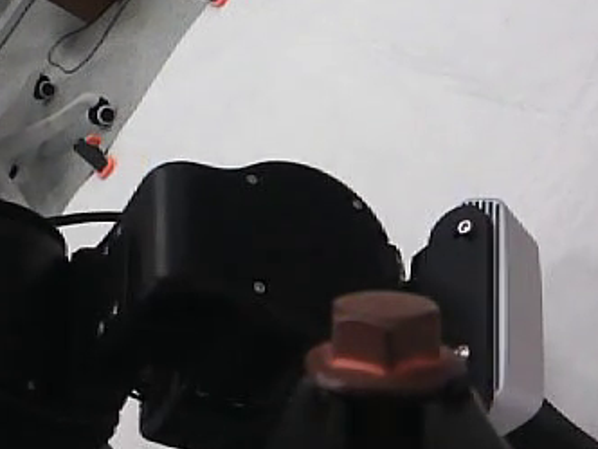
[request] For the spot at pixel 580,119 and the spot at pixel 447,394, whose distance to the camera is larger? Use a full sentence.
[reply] Between the spot at pixel 580,119 and the spot at pixel 447,394, the one lying at greater depth is the spot at pixel 580,119.
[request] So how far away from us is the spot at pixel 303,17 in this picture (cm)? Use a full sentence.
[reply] The camera depth at the spot at pixel 303,17 is 64cm.
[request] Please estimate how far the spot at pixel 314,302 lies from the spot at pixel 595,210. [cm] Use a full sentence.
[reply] The vector from the spot at pixel 314,302 to the spot at pixel 595,210 has a length of 24cm.
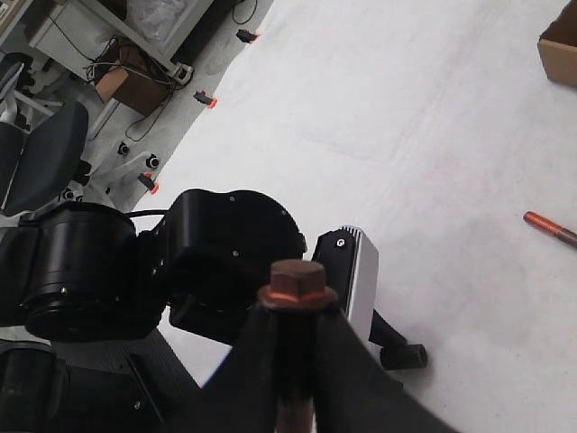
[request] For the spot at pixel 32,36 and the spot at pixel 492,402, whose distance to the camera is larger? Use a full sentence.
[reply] Between the spot at pixel 32,36 and the spot at pixel 492,402, the one lying at greater depth is the spot at pixel 32,36.
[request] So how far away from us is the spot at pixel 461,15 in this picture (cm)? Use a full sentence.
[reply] The camera depth at the spot at pixel 461,15 is 49cm.
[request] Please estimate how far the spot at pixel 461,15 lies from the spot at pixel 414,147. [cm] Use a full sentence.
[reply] The vector from the spot at pixel 461,15 to the spot at pixel 414,147 has a length of 16cm.
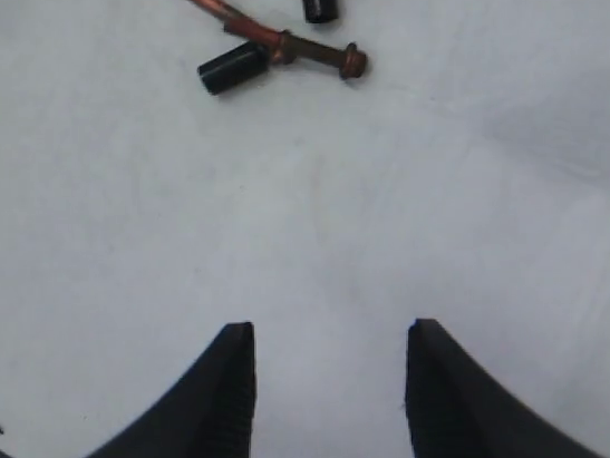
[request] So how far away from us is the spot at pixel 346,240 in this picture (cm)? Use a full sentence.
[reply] The camera depth at the spot at pixel 346,240 is 31cm.
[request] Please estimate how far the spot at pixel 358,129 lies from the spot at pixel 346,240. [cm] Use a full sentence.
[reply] The vector from the spot at pixel 358,129 to the spot at pixel 346,240 has a length of 6cm.
